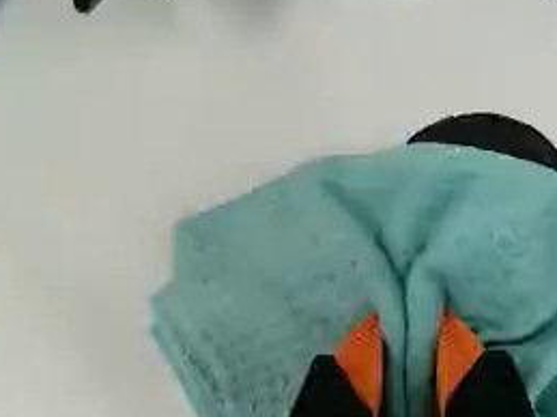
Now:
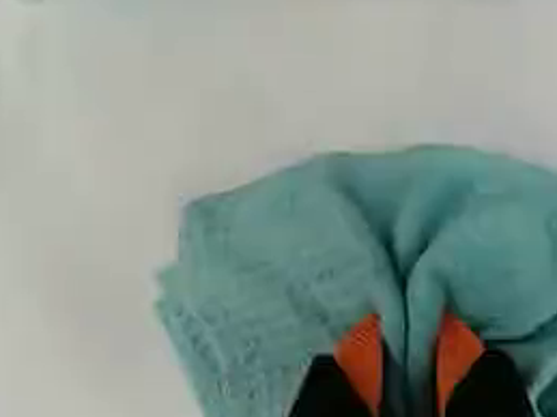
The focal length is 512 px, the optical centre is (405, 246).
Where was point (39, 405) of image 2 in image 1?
out of view
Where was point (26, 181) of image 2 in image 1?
out of view
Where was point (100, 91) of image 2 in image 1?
out of view
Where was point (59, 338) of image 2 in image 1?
out of view
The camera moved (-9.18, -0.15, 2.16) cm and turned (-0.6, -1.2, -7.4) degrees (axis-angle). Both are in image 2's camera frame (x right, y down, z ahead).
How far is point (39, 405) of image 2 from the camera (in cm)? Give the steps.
Same point in image 1: out of view, so can't triangulate
Depth by eye ≈ 25.5 cm
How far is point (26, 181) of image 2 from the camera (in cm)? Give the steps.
Same point in image 1: out of view, so can't triangulate
Depth by eye ≈ 27.6 cm
